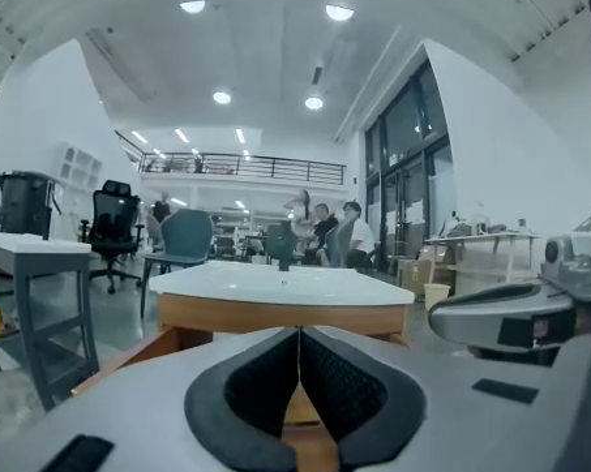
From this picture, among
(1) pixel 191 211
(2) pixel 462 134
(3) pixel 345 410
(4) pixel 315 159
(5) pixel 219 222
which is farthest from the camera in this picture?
(4) pixel 315 159

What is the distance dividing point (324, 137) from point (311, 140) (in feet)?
1.542

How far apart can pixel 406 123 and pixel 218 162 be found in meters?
5.273

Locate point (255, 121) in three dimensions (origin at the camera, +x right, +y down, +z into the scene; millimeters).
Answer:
(-1221, -3426, 5350)

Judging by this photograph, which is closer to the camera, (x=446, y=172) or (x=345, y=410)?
(x=345, y=410)

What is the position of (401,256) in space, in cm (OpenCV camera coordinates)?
(215.2, 42.4, 374.1)

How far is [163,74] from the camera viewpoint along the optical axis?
3286 mm

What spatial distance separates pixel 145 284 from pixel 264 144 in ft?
18.683

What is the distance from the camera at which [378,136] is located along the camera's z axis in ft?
15.427

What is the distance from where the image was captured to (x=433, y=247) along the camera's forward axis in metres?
2.088

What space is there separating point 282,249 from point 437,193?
3432 millimetres

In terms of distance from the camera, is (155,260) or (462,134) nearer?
(155,260)

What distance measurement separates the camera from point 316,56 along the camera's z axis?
3.291 m

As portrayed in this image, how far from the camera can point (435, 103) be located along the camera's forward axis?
2817mm

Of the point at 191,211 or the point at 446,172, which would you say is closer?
the point at 191,211

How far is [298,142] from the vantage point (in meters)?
5.977

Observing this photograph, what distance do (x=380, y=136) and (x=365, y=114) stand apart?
2.714 feet

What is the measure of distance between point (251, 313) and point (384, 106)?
18.694 feet

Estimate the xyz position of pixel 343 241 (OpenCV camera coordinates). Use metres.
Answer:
(0.279, 0.035, 1.123)

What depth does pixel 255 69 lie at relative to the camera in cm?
357.9

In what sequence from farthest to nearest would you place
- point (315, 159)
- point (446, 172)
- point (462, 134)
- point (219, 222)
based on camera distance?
point (315, 159) > point (219, 222) > point (446, 172) > point (462, 134)

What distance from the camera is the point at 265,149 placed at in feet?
19.170

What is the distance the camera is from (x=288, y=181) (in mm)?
5874
